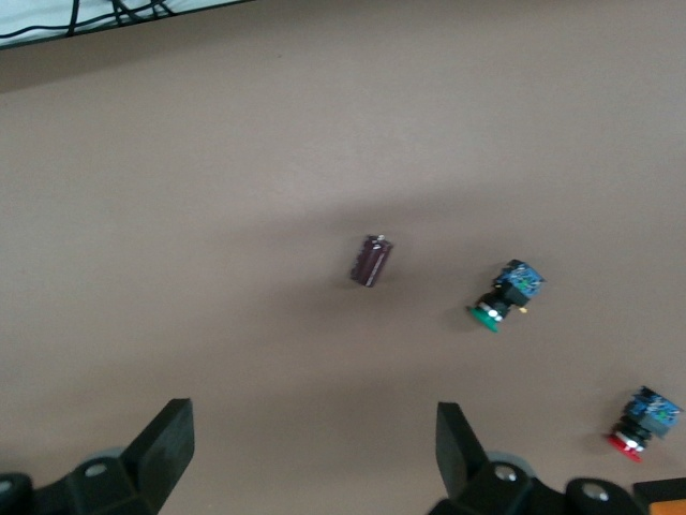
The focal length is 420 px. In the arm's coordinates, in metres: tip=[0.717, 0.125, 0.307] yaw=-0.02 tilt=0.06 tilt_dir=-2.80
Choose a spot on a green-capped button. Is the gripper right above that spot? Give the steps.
Green-capped button: pixel (504, 295)
Spot straight below the gripper: (347, 275)
Error right in the image ~ 0.169 m
Error up in the image ~ -0.020 m
Image right, in the arm's axes = (cos(yaw), sin(yaw)) = (cos(-0.02), sin(-0.02)) = (1.000, -0.020)
Image up, in the arm's axes = (-sin(yaw), cos(yaw)) = (0.020, 1.000)
Move = error right * image right + error up * image up = 0.169 * (1.000, -0.020) + (-0.020) * (0.020, 1.000) = (0.169, -0.023) m
Goal = tip + move = (0.717, 0.125) + (0.169, -0.023) = (0.886, 0.102) m
Length of the move = sqrt(0.169**2 + (-0.023)**2) = 0.171 m
Lined up (within 0.02 m)? 0.171 >= 0.02, so no
